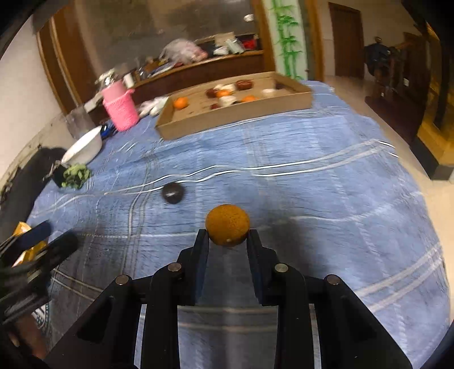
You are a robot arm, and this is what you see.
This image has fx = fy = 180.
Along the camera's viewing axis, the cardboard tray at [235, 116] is 27.9cm out.
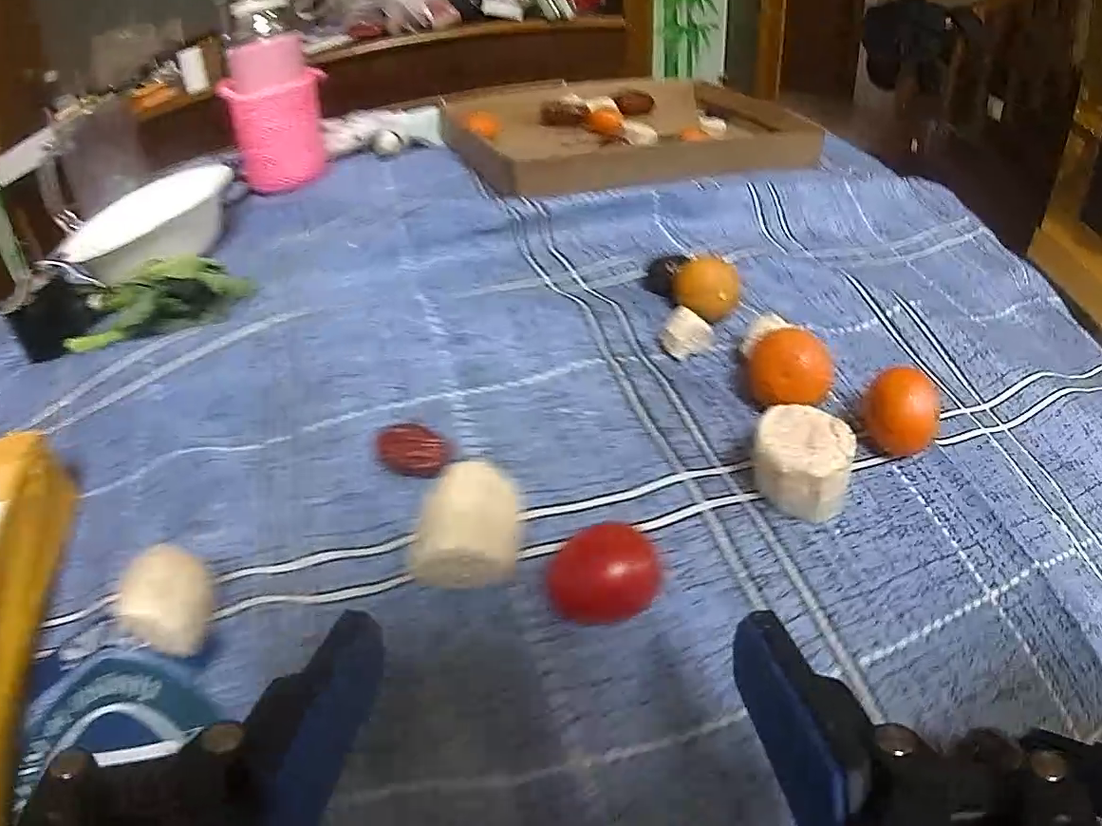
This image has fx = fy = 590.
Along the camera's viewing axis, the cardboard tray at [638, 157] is 37.6cm out.
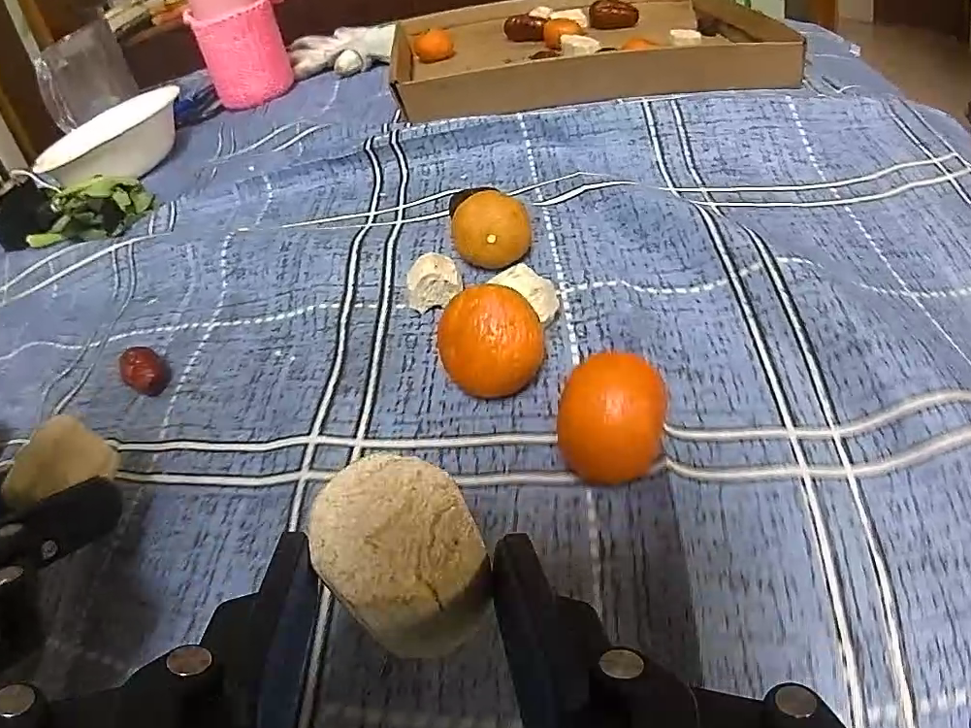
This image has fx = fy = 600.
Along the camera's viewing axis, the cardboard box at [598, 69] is 32.5cm out.
